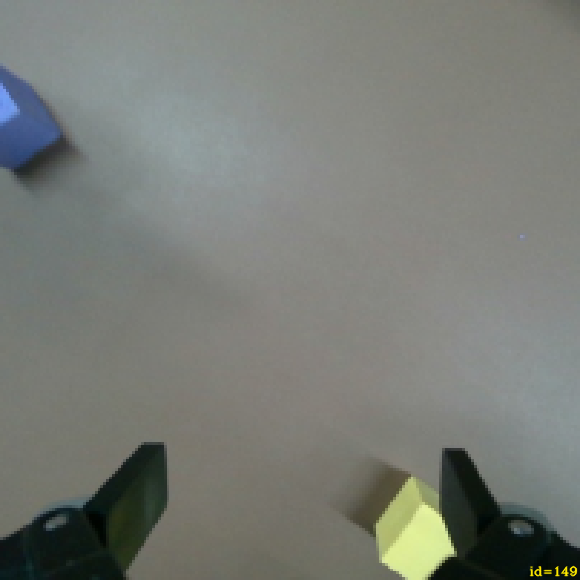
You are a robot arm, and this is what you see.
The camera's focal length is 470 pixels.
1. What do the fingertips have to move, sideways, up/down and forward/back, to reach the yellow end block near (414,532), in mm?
74 millimetres to the right, 142 millimetres down and 191 millimetres forward, relative to the hand.
